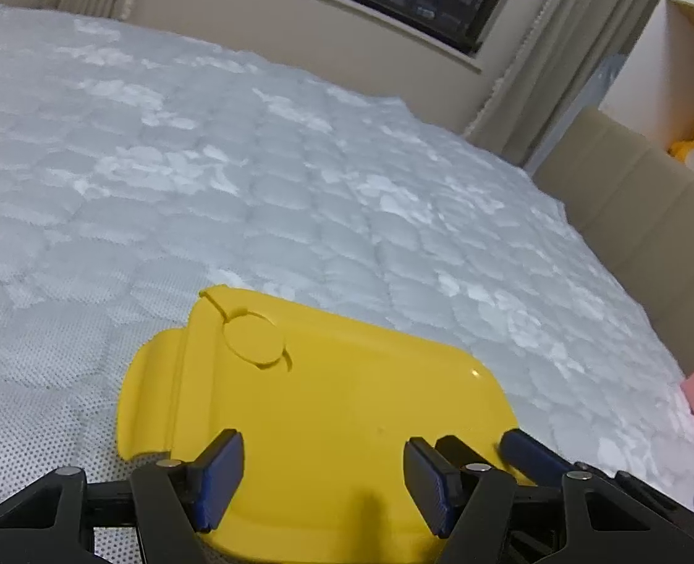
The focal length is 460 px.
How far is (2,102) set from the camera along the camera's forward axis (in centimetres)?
42.5

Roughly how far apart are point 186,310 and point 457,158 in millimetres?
874

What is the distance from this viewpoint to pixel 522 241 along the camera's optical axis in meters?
0.76

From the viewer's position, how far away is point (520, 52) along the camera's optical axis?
1.81m

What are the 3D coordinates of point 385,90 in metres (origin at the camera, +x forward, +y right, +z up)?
(2.013, 0.186, 0.890)

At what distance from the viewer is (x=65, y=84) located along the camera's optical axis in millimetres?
530

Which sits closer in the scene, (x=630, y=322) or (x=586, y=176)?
(x=630, y=322)

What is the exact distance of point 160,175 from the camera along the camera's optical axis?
43.0cm

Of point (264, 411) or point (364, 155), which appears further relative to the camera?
point (364, 155)

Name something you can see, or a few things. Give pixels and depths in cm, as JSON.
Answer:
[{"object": "beige headboard", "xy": [660, 223], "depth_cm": 91.5}, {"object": "grey quilted bed", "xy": [135, 173], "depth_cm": 41.4}, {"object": "yellow lid", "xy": [338, 414], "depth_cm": 20.3}]

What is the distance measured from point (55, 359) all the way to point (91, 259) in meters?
0.10

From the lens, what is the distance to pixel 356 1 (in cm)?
183.3

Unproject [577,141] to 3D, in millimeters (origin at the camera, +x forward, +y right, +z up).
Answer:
(1270, 716, 451)

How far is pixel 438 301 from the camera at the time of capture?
0.46 meters

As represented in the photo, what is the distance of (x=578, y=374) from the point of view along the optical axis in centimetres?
48.3

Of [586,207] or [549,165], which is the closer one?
[586,207]

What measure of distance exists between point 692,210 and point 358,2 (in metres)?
1.65

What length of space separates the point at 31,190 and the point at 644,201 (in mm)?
1212
